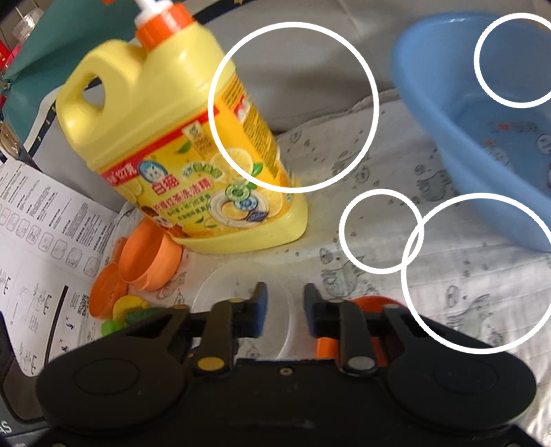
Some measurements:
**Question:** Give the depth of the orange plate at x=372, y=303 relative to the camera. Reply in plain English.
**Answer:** The camera is 14.4 cm from the orange plate at x=372, y=303.

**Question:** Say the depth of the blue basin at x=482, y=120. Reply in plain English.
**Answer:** About 19.8 cm from the camera.

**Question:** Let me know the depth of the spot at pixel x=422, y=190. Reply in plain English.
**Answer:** The depth is 20.7 cm.

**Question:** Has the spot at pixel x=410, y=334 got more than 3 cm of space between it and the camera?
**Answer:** yep

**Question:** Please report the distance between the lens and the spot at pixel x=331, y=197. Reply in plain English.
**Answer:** About 24.4 cm from the camera.

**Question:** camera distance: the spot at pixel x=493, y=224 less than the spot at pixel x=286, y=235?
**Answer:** yep

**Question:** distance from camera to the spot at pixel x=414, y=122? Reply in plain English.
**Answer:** Its depth is about 21.9 cm.

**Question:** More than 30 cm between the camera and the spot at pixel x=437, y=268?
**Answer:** nope

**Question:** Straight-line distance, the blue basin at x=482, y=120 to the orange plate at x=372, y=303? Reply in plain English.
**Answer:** Roughly 23.4 cm.

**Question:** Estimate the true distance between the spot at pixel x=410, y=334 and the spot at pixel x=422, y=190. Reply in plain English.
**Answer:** I get 17.8 cm.

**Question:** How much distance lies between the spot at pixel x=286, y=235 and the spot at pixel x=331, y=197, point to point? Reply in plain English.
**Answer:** Straight line: 5.9 cm.

